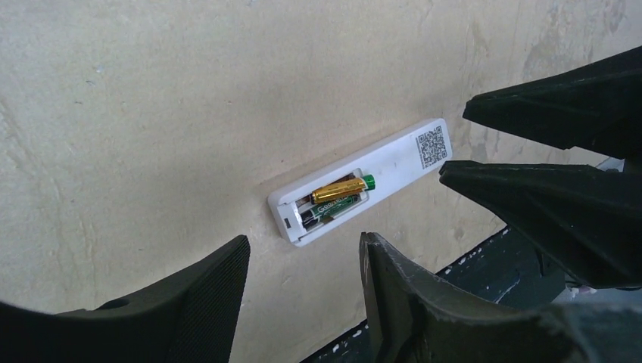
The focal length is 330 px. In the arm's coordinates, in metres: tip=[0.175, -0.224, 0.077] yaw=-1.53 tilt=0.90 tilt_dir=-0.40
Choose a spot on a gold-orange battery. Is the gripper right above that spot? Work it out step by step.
Gold-orange battery: at (346, 188)
Going straight down, the gripper lands at: (261, 217)
Offset right in the image ~ 0.048 m
Offset up in the image ~ 0.018 m
Image right, in the arm's axes = (cos(yaw), sin(yaw)) = (cos(-1.53), sin(-1.53)) = (0.041, -0.999)
Image up, in the arm's axes = (-sin(yaw), cos(yaw)) = (0.999, 0.041)
Move = offset right * image right + offset up * image up = 0.048 * (0.041, -0.999) + 0.018 * (0.999, 0.041) = (0.020, -0.047) m
Goal = tip + move = (0.175, -0.224) + (0.020, -0.047) = (0.195, -0.271) m
Length of the move = sqrt(0.020**2 + (-0.047)**2) = 0.051 m
Lined up (within 0.02 m)? 0.051 >= 0.02, so no
